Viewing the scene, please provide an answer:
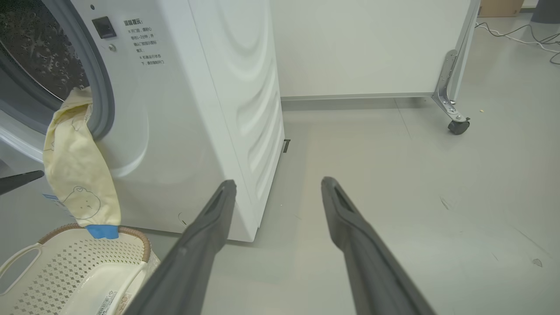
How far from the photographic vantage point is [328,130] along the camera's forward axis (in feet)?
2.794

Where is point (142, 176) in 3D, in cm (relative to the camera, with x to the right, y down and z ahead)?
(-25.4, 4.0, 39.0)

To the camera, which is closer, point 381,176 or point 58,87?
point 58,87

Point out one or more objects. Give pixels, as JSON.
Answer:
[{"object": "drum", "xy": [40, 48]}]

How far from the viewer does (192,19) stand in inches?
9.52

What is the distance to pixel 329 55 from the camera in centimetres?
80.1

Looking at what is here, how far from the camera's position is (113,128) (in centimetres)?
35.1

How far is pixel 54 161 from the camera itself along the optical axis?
0.351 meters

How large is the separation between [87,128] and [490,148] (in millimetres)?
1069

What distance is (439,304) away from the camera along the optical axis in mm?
385

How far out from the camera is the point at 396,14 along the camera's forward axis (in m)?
0.702

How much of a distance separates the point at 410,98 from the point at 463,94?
0.242 metres

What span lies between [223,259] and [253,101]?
36.9 cm

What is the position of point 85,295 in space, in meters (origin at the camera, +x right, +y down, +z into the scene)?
(-0.450, 0.325, 0.460)

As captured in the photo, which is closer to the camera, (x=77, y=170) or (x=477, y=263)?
(x=77, y=170)

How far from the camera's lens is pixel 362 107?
3.110 ft

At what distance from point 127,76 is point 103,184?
0.231m

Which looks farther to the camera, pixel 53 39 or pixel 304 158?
pixel 304 158
